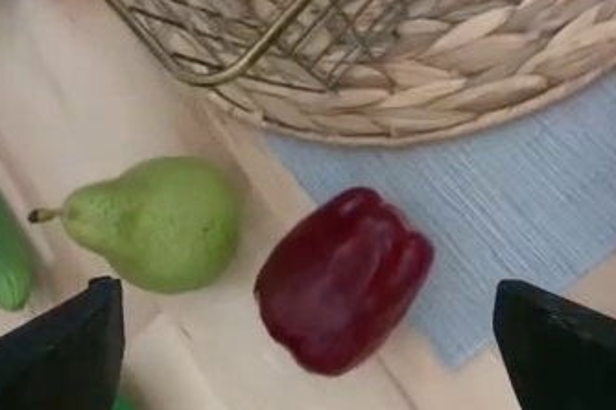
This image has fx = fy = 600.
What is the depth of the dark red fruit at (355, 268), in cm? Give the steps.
Physical size: about 7.7 cm
Edge pixels: (281, 343), (403, 220)
Apparent size = sqrt((403 - 281)^2 + (343 - 220)^2) = 173 px
Depth = focal length * physical size / apparent size = 600 * 7.7 / 173 = 26.7 cm
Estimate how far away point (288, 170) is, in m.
0.338
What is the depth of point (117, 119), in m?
0.391
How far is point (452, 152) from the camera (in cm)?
30.1
